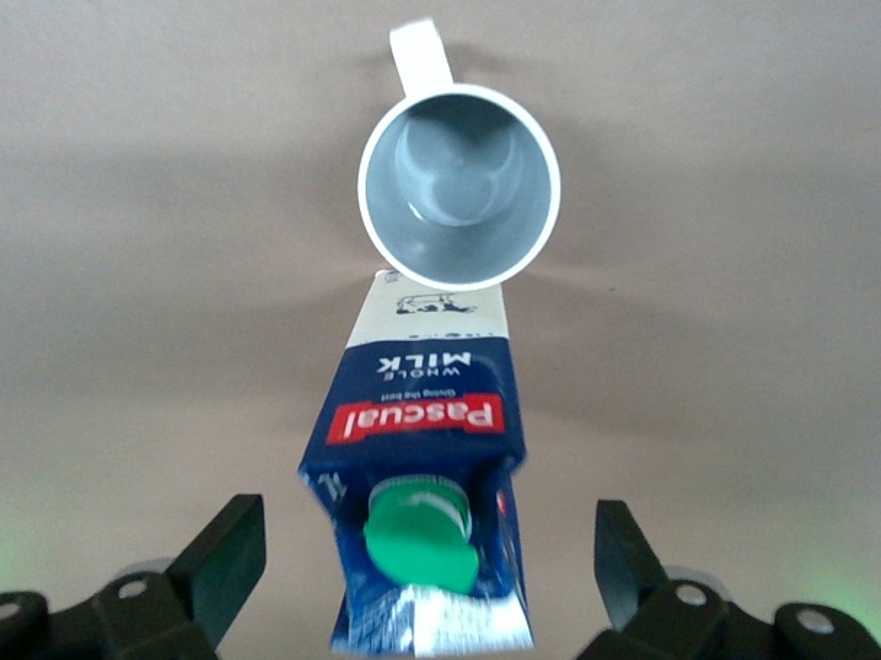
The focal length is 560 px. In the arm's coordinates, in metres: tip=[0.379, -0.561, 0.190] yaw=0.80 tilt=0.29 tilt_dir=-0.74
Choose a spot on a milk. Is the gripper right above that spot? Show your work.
Milk: at (418, 417)
Where the gripper would land: (430, 530)
Offset right in the image ≈ -0.003 m
Offset up in the image ≈ 0.029 m
Image right, in the arm's axes = (cos(yaw), sin(yaw)) = (cos(0.80), sin(0.80)) = (0.697, 0.717)
Image up, in the arm's axes = (-sin(yaw), cos(yaw)) = (-0.717, 0.697)
Move = offset right * image right + offset up * image up = -0.003 * (0.697, 0.717) + 0.029 * (-0.717, 0.697) = (-0.023, 0.018) m
New position = tip + move = (0.379, -0.561) + (-0.023, 0.018) = (0.356, -0.543) m
Distance to move = sqrt((-0.023)^2 + 0.018^2) = 0.029 m
Lined up (within 0.02 m)? 0.029 >= 0.02, so no
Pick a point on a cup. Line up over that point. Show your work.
Cup: at (459, 182)
Where the gripper would land: (430, 530)
Offset right in the image ≈ 0.010 m
Offset up in the image ≈ 0.073 m
Image right, in the arm's axes = (cos(yaw), sin(yaw)) = (cos(0.80), sin(0.80)) = (0.697, 0.717)
Image up, in the arm's axes = (-sin(yaw), cos(yaw)) = (-0.717, 0.697)
Move = offset right * image right + offset up * image up = 0.010 * (0.697, 0.717) + 0.073 * (-0.717, 0.697) = (-0.045, 0.058) m
New position = tip + move = (0.379, -0.561) + (-0.045, 0.058) = (0.334, -0.503) m
Distance to move = sqrt((-0.045)^2 + 0.058^2) = 0.073 m
Lined up to begin with (within 0.02 m)? 0.073 >= 0.02, so no
